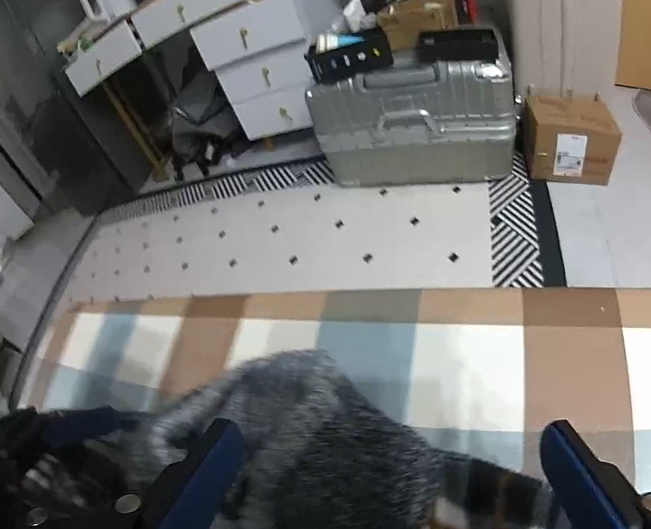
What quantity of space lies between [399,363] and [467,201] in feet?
2.403

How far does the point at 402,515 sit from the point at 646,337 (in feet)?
0.534

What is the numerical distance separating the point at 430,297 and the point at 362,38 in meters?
0.708

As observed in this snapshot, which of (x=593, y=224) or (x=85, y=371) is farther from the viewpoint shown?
(x=593, y=224)

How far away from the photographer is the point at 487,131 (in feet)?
2.438

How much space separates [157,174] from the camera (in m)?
1.493

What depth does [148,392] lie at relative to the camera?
0.248 metres

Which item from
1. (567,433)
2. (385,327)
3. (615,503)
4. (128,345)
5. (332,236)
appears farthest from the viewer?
(332,236)

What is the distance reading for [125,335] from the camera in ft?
0.973

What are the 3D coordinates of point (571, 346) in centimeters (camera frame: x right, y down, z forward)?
(12.9, 4.1, 16.5)

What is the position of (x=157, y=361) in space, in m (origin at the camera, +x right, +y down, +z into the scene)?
(-0.130, 0.068, 0.263)

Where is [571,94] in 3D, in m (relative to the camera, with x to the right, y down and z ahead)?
(0.589, -0.459, 0.743)

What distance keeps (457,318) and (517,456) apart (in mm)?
85

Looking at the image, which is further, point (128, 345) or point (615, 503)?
point (128, 345)

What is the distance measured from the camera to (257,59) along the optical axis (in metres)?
0.983

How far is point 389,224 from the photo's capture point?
0.870 metres

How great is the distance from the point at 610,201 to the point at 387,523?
2.901 ft

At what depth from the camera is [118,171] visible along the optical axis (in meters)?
1.452

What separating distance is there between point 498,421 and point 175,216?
1.283 metres

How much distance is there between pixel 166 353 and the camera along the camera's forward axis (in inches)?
10.43

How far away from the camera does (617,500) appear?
0.169ft

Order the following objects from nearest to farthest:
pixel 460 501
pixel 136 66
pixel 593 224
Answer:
pixel 460 501, pixel 593 224, pixel 136 66

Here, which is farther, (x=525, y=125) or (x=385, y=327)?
(x=525, y=125)
